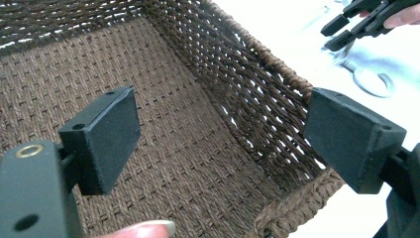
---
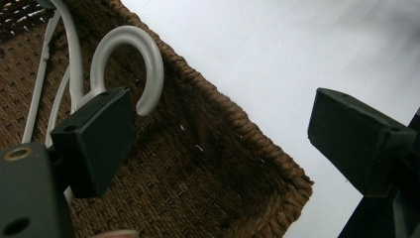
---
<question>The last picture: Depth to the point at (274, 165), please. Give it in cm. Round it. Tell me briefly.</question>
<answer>10 centimetres, roughly.</answer>
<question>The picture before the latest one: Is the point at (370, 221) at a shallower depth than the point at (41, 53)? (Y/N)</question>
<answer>Y</answer>
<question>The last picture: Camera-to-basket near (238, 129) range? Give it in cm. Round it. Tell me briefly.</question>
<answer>About 11 centimetres.</answer>
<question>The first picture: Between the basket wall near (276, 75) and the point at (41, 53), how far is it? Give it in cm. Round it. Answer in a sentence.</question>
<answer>I'd say 32 centimetres.</answer>
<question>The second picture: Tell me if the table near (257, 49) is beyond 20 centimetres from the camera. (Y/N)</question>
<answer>Y</answer>
